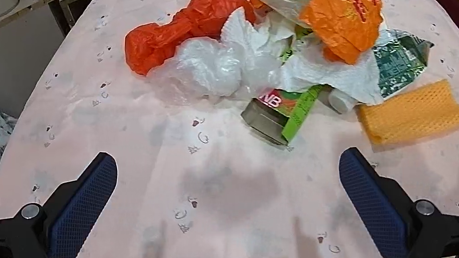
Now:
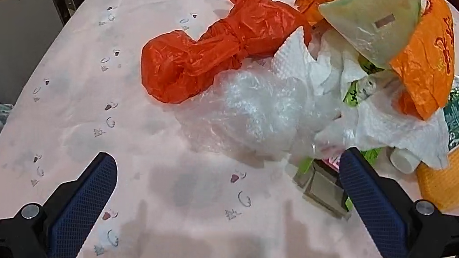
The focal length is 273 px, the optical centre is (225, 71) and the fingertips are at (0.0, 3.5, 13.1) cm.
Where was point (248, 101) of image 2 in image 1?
[194, 58]
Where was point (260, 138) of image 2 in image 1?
[208, 85]
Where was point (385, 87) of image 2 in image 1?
[317, 44]
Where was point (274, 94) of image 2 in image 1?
[215, 53]
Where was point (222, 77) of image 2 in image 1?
[179, 47]
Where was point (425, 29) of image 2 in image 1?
out of view
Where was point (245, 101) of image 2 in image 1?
[192, 58]
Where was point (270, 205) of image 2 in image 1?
[223, 140]
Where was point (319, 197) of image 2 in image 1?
[261, 131]
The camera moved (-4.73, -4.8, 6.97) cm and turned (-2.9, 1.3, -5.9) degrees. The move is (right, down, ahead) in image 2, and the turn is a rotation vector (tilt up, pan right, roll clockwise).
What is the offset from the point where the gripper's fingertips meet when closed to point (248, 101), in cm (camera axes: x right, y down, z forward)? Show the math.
Same point in image 1: (194, 58)
Lens distortion: small
With the camera's turn undone = (194, 58) rotated by (2.9, -1.3, 5.9) degrees = (190, 41)
Disparity in y = 41 - 101 = -60 px
Pixels from centre = 41 - 71 = -30 px
Depth = (focal length · move down - pixels from centre · move ahead) / disparity = (273 · (-4.8) - (-30) · 6.97) / (-60) = (-1310.4 - (-209.1)) / (-60) = -1101.3 / (-60) = 18.4 cm
Right of the camera = (x - centre x) · depth / focal length = (248 - 225) · 18.4 / 273 = 1.6 cm
Down from the camera = (y - centre y) · depth / focal length = (101 - 71) · 18.4 / 273 = 2.0 cm
Offset = (right, down, depth) - fingertips = (1.6, 2.0, 18.4) - (0.0, 3.5, 13.1) = (1.6, -1.5, 5.3) cm
Is that point where the fingertips would close? no
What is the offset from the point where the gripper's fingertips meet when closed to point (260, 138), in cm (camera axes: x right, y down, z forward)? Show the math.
Same point in image 1: (208, 85)
Lens distortion: small
With the camera's turn undone = (208, 85) rotated by (2.9, -1.3, 5.9) degrees = (201, 69)
Disparity in y = 69 - 138 = -69 px
Pixels from centre = 69 - 71 = -2 px
Depth = (focal length · move down - pixels from centre · move ahead) / disparity = (273 · (-4.8) - (-2) · 6.97) / (-69) = (-1310.4 - (-13.94)) / (-69) = -1296.46 / (-69) = 18.8 cm
Right of the camera = (x - centre x) · depth / focal length = (260 - 225) · 18.8 / 273 = 2.4 cm
Down from the camera = (y - centre y) · depth / focal length = (138 - 71) · 18.8 / 273 = 4.6 cm
Offset = (right, down, depth) - fingertips = (2.4, 4.6, 18.8) - (0.0, 3.5, 13.1) = (2.4, 1.1, 5.7) cm
Is that point where the fingertips would close? no
